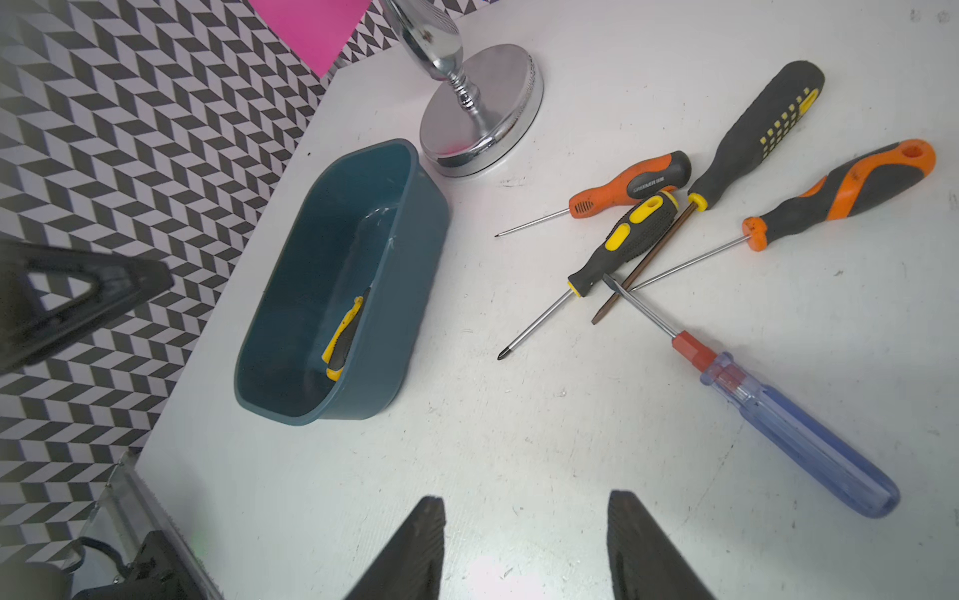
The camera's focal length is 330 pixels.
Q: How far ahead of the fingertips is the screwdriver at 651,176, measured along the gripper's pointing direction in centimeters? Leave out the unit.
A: 16.9
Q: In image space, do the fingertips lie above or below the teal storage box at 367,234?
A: below
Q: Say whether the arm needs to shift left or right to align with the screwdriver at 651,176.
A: right
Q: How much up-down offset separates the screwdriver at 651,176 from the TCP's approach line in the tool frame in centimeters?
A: up: 6.5
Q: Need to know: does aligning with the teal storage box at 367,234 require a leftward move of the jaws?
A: yes
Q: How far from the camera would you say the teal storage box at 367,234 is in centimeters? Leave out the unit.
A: 38.2
